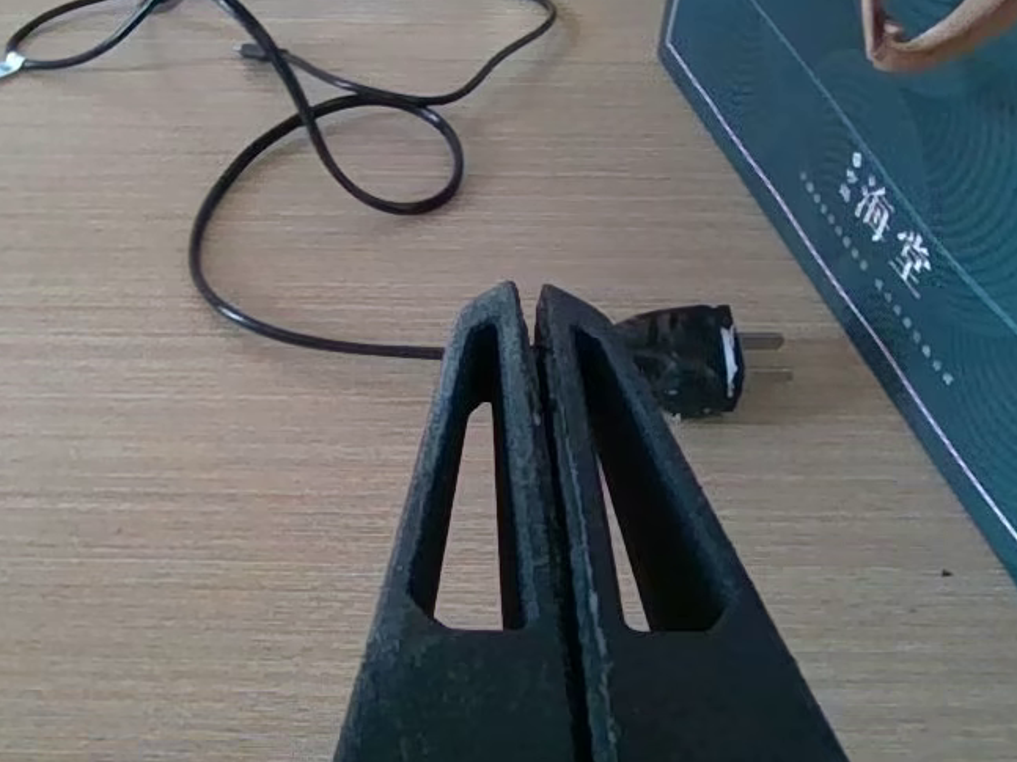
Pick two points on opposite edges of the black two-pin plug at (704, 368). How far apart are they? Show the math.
Real size: about 3.1 cm
Opposite edges: (694, 305), (712, 415)
Size in pixels = sqrt((712 - 694)^2 + (415 - 305)^2) = 111 px
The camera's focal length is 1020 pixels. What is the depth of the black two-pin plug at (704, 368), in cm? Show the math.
Distance = focal length * real size / size in pixels = 1020 * 3.1 / 111 = 28.5 cm
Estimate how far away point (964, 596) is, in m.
0.26
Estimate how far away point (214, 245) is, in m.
0.34
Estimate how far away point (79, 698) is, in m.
0.23
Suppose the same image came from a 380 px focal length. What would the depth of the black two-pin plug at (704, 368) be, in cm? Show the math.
Distance = focal length * real size / size in pixels = 380 * 3.1 / 111 = 10.6 cm
